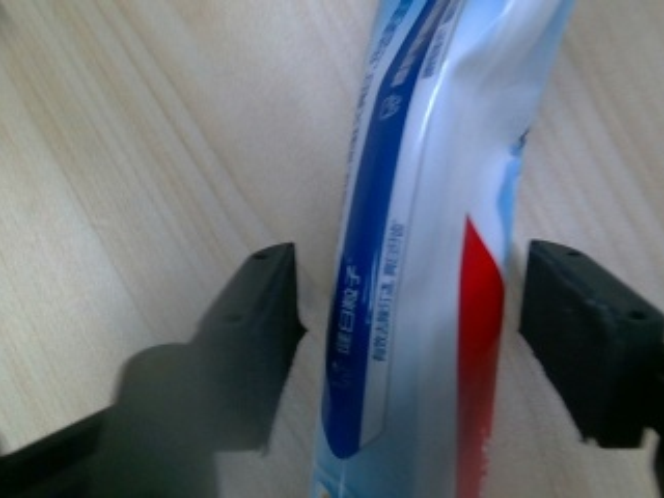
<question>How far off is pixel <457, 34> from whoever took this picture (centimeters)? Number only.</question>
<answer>7.8</answer>
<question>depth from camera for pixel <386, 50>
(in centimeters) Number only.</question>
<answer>9.0</answer>
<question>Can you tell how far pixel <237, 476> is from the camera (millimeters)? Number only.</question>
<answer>119</answer>
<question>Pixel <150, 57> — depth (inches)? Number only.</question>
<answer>4.8</answer>
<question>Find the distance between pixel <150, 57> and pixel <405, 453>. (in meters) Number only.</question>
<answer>0.114</answer>
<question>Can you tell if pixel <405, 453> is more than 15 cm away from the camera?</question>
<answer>No.</answer>
